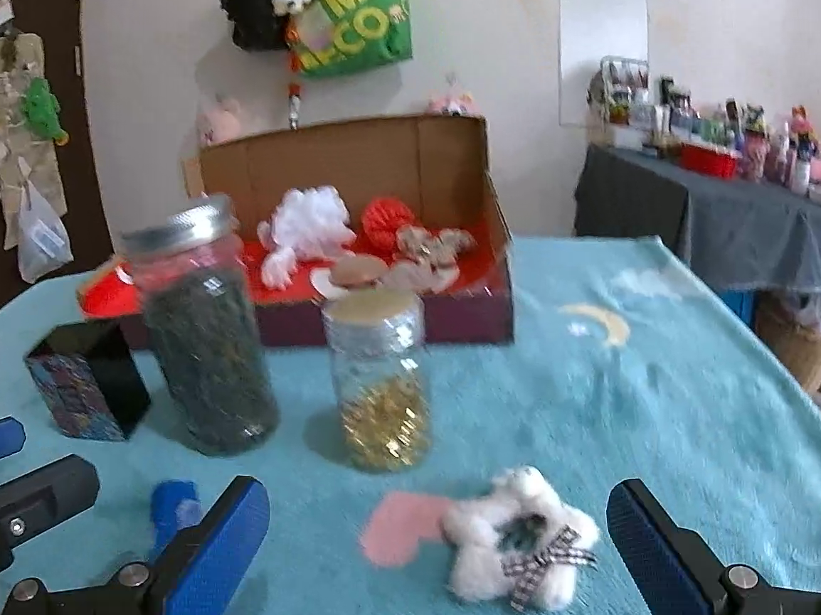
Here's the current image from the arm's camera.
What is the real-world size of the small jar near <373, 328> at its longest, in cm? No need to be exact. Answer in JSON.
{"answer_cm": 8}
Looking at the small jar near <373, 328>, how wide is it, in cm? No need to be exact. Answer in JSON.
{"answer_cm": 4}
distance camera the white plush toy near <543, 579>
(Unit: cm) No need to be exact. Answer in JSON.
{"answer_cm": 14}
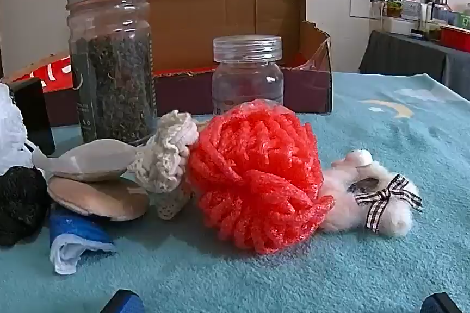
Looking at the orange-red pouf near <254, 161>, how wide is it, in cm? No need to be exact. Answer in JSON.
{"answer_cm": 5}
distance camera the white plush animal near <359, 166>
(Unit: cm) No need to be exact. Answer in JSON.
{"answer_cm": 18}
